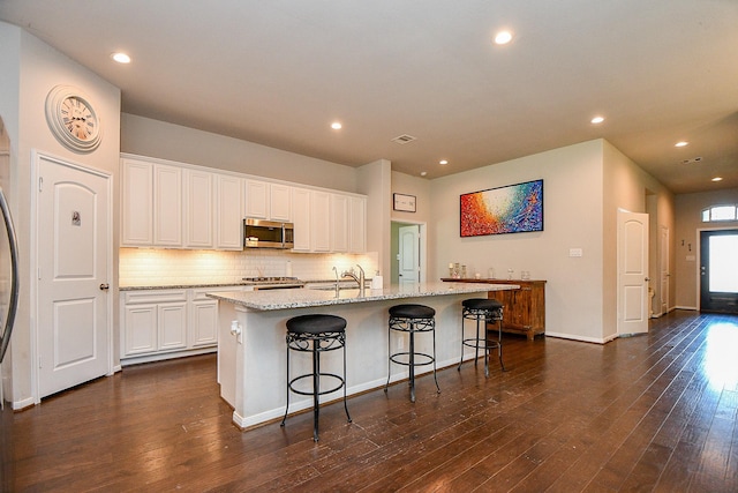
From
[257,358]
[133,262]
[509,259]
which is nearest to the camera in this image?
[257,358]

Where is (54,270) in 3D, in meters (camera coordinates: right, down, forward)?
(-2.74, 0.21, 3.15)

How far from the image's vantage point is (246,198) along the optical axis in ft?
16.5

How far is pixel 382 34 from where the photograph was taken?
285 cm

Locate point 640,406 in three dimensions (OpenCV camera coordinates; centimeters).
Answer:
(218, 129, 290)

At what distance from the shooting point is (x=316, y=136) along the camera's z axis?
5105mm

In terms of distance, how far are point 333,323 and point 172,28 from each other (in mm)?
2575

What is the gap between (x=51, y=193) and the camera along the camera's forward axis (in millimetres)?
3123

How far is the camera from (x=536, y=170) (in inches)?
234

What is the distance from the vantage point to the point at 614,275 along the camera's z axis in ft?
18.1

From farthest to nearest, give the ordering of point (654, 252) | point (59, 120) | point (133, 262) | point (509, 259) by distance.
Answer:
point (654, 252), point (509, 259), point (133, 262), point (59, 120)

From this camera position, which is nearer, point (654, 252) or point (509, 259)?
point (509, 259)

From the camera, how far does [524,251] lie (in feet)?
20.0

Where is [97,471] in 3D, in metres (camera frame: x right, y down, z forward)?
(-1.50, 1.24, 2.00)

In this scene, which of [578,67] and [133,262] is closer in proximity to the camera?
[578,67]

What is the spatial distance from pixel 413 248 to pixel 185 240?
4.58 metres

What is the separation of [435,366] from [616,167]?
449cm

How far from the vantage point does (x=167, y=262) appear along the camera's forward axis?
4648 millimetres

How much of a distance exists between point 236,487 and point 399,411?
1329 mm

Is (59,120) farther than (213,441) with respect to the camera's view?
Yes

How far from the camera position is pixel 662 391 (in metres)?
3.23

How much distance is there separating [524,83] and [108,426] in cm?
457

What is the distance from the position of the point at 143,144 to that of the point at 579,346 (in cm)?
630
